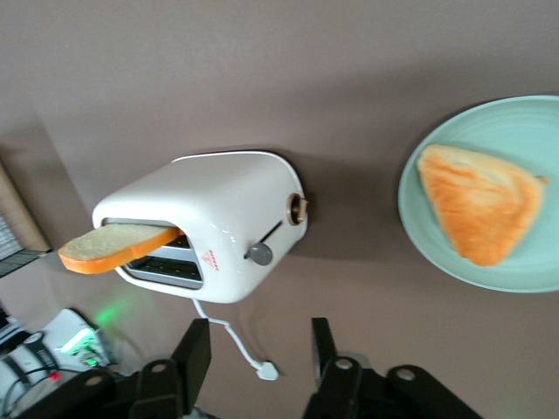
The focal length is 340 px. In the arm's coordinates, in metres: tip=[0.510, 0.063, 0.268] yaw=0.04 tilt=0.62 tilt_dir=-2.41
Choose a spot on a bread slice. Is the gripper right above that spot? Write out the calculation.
Bread slice: pixel (119, 244)
Spot straight below the gripper: (393, 152)
Offset right in the image ≈ -0.212 m
Offset up in the image ≈ -0.064 m
Image right, in the arm's axes = (cos(yaw), sin(yaw)) = (cos(0.04), sin(0.04)) = (0.999, 0.040)
Image up, in the arm's axes = (-sin(yaw), cos(yaw)) = (-0.040, 0.999)
Move = offset right × image right + offset up × image up = -0.212 × (0.999, 0.040) + (-0.064) × (-0.040, 0.999) = (-0.209, -0.072) m
Goal = tip + move = (0.510, 0.063) + (-0.209, -0.072) = (0.301, -0.009) m
Distance to move = √((-0.209)² + (-0.072)²) = 0.221 m
Lined up (within 0.02 m)? 0.221 ≥ 0.02, so no
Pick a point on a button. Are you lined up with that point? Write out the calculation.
Button: pixel (258, 254)
Spot straight below the gripper: (393, 152)
Offset right in the image ≈ -0.084 m
Offset up in the image ≈ -0.068 m
Image right, in the arm's axes = (cos(yaw), sin(yaw)) = (cos(0.04), sin(0.04)) = (0.999, 0.040)
Image up, in the arm's axes = (-sin(yaw), cos(yaw)) = (-0.040, 0.999)
Move = offset right × image right + offset up × image up = -0.084 × (0.999, 0.040) + (-0.068) × (-0.040, 0.999) = (-0.081, -0.071) m
Goal = tip + move = (0.510, 0.063) + (-0.081, -0.071) = (0.429, -0.008) m
Distance to move = √((-0.081)² + (-0.071)²) = 0.108 m
Lined up (within 0.02 m)? 0.108 ≥ 0.02, so no
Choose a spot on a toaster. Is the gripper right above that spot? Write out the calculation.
Toaster: pixel (218, 209)
Spot straight below the gripper: (393, 152)
Offset right in the image ≈ -0.126 m
Offset up in the image ≈ -0.031 m
Image right, in the arm's axes = (cos(yaw), sin(yaw)) = (cos(0.04), sin(0.04)) = (0.999, 0.040)
Image up, in the arm's axes = (-sin(yaw), cos(yaw)) = (-0.040, 0.999)
Move = offset right × image right + offset up × image up = -0.126 × (0.999, 0.040) + (-0.031) × (-0.040, 0.999) = (-0.125, -0.036) m
Goal = tip + move = (0.510, 0.063) + (-0.125, -0.036) = (0.385, 0.027) m
Distance to move = √((-0.125)² + (-0.036)²) = 0.130 m
Lined up (within 0.02 m)? 0.130 ≥ 0.02, so no
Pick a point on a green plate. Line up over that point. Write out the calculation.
Green plate: pixel (525, 131)
Spot straight below the gripper: (393, 152)
Offset right in the image ≈ 0.109 m
Offset up in the image ≈ 0.038 m
Image right, in the arm's axes = (cos(yaw), sin(yaw)) = (cos(0.04), sin(0.04)) = (0.999, 0.040)
Image up, in the arm's axes = (-sin(yaw), cos(yaw)) = (-0.040, 0.999)
Move = offset right × image right + offset up × image up = 0.109 × (0.999, 0.040) + 0.038 × (-0.040, 0.999) = (0.107, 0.042) m
Goal = tip + move = (0.510, 0.063) + (0.107, 0.042) = (0.617, 0.105) m
Distance to move = √(0.107² + 0.042²) = 0.115 m
Lined up already (within 0.02 m)? 0.115 ≥ 0.02, so no
